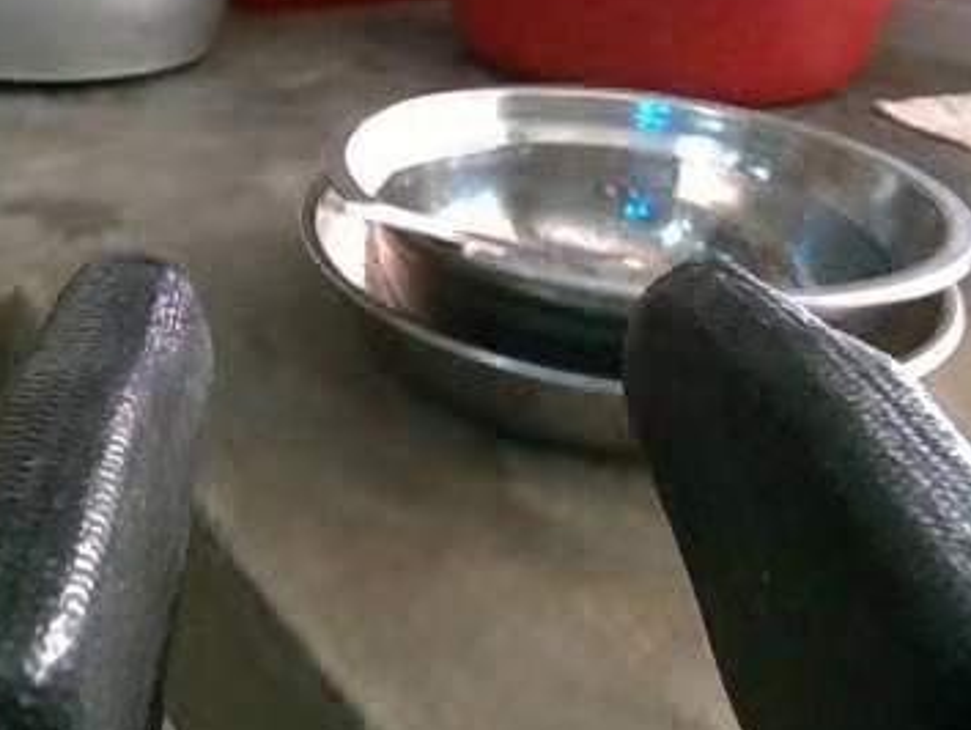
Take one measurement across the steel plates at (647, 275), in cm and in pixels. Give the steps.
Real span ≈ 15.6 cm
Edges: (306, 236), (963, 312)
Span in pixels = sqrt((963 - 306)^2 + (312 - 236)^2) = 661 px
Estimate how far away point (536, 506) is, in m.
0.240
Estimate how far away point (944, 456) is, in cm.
6.5
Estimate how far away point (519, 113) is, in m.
0.344
